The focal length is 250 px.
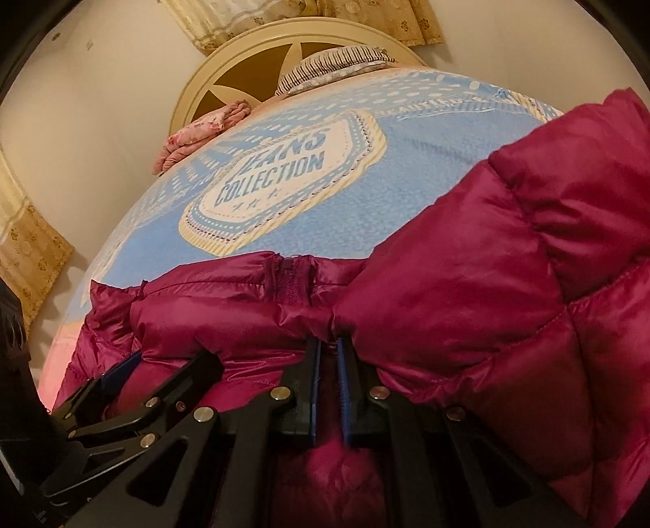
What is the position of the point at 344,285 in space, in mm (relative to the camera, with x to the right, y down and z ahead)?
(9, 3, 136)

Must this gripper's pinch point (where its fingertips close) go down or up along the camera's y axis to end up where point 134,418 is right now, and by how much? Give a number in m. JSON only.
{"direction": "down", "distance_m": 0.019}

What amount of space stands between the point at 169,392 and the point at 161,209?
0.553 m

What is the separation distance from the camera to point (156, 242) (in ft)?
1.136

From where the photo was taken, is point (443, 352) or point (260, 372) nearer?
point (443, 352)

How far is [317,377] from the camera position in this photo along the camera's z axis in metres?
0.086

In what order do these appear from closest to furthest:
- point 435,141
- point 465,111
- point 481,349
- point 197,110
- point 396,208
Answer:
point 481,349 < point 396,208 < point 435,141 < point 465,111 < point 197,110

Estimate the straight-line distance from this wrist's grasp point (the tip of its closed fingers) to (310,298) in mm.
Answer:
28

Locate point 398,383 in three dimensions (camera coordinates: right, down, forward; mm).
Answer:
(29, 43, 93)

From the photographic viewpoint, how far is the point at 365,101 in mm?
428

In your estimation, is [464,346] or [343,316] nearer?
[464,346]

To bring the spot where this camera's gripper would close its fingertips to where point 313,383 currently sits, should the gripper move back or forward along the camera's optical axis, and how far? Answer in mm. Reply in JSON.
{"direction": "back", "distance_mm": 47}

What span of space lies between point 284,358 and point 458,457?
0.089 m

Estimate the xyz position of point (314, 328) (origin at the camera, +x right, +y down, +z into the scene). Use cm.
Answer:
(-0.6, 2.4, 12.1)

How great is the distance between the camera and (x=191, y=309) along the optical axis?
0.129 metres

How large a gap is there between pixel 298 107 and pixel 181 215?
53.8 centimetres

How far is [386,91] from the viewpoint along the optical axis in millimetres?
460

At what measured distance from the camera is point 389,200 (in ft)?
0.612

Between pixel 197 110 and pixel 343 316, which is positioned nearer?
pixel 343 316

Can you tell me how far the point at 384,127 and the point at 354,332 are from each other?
0.300 m

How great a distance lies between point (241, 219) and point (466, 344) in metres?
0.248

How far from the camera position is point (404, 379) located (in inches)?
3.65

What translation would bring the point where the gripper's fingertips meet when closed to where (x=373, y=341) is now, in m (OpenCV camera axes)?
(0.018, -0.010, -0.027)

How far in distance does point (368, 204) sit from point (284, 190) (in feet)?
0.377

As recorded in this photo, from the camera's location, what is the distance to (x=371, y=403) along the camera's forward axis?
2.78 inches

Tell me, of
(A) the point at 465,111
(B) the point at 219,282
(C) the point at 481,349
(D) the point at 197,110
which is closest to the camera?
(C) the point at 481,349

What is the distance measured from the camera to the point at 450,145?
210 millimetres
